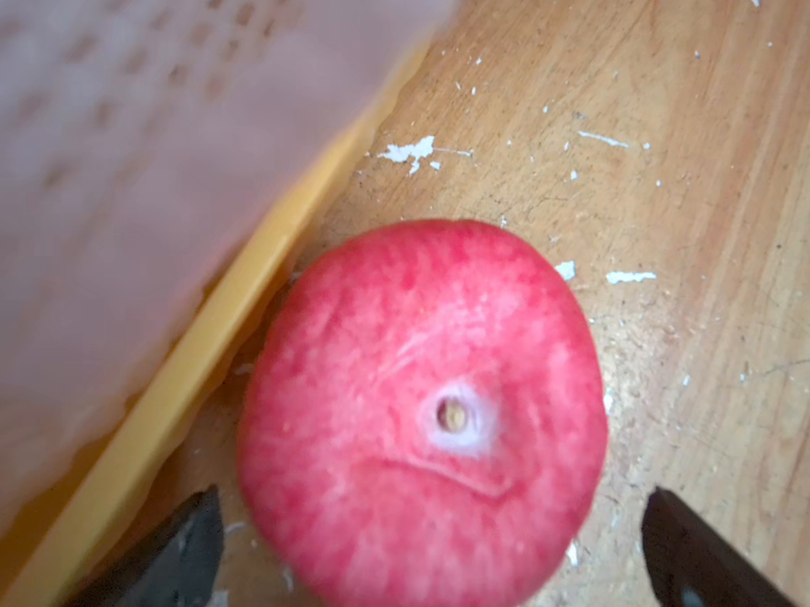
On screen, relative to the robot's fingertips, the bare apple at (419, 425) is higher.
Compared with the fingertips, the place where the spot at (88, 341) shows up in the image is higher.
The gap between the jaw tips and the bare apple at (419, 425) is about 0.03 meters.
